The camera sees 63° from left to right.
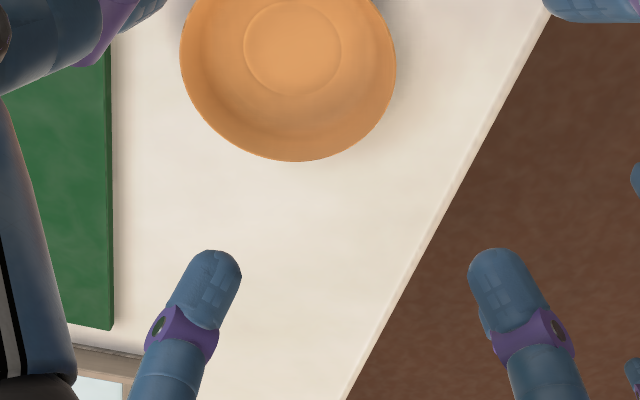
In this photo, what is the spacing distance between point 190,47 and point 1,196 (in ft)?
1.355

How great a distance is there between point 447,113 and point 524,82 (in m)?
0.855

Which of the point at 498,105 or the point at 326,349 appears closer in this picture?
the point at 498,105

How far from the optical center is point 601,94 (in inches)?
50.32

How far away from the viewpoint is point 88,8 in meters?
0.101

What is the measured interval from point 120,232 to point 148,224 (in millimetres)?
42

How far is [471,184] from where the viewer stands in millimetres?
1474

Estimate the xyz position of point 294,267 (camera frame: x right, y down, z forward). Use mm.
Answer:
(-33, 87, 678)

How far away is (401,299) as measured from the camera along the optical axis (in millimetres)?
1803

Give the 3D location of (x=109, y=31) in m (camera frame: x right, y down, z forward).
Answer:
(-0.045, -0.036, 0.112)

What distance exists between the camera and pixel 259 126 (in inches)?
20.30

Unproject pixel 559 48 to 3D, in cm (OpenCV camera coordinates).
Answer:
(55.0, -34.8, 121.1)

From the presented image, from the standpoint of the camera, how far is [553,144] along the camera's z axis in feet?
4.514

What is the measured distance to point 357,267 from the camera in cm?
67.1

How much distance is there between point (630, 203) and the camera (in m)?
1.485

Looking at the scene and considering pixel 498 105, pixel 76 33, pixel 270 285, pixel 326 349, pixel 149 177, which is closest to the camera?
pixel 76 33

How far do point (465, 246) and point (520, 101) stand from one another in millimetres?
507

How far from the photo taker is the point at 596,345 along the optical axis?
1.904 m

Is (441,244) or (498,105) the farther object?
(441,244)

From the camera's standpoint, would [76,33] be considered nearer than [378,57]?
Yes

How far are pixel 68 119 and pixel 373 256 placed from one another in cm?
37.6

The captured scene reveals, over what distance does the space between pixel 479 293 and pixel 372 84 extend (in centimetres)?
32.1

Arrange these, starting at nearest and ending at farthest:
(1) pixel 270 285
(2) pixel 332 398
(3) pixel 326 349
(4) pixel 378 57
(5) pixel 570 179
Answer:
(4) pixel 378 57 → (1) pixel 270 285 → (3) pixel 326 349 → (2) pixel 332 398 → (5) pixel 570 179
